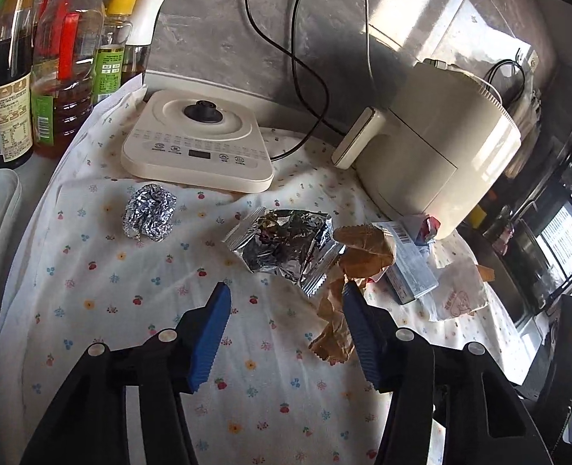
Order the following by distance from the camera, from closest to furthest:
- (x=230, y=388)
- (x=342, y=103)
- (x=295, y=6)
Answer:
(x=230, y=388), (x=295, y=6), (x=342, y=103)

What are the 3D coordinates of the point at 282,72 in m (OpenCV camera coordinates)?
(-0.007, -0.277, 0.380)

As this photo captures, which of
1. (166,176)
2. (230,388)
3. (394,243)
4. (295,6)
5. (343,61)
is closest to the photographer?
(230,388)

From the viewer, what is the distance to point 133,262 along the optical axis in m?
0.168

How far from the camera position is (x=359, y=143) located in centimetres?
35.2

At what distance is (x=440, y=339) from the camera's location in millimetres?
244

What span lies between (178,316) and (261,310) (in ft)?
0.213

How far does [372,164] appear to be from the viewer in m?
0.388

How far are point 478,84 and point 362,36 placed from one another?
0.764ft

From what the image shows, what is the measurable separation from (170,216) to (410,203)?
318 mm

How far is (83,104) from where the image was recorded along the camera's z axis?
0.607 feet

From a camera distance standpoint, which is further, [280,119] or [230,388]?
[280,119]

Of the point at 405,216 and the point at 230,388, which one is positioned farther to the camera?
the point at 405,216

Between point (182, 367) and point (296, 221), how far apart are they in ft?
0.528

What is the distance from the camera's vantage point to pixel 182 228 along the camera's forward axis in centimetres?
20.7

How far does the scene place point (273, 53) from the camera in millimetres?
350

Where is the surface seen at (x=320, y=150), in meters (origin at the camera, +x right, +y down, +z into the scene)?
(0.059, -0.140, 0.421)

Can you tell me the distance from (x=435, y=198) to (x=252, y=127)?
287 mm

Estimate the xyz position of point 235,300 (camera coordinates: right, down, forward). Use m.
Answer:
(-0.039, 0.052, 0.189)

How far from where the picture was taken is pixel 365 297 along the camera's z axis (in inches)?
9.10

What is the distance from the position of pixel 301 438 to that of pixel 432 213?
34.5 centimetres

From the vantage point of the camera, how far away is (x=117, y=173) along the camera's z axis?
8.39 inches

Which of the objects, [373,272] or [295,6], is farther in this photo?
[295,6]
